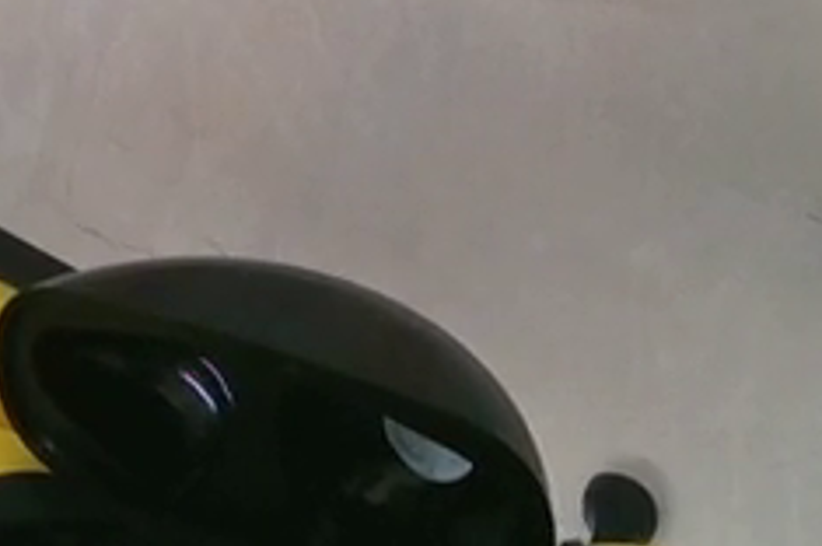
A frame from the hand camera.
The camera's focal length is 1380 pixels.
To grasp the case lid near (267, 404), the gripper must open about 22 millimetres.
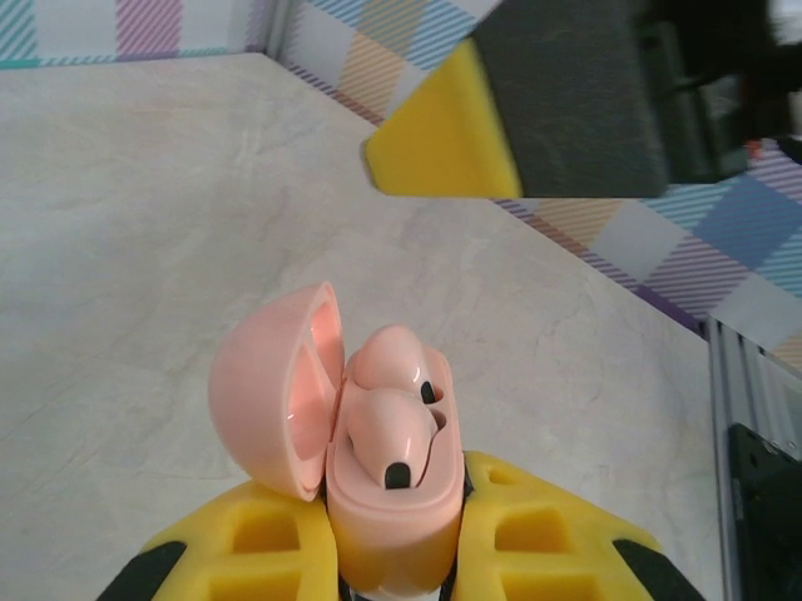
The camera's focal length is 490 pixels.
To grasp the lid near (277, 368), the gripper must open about 21 millimetres.
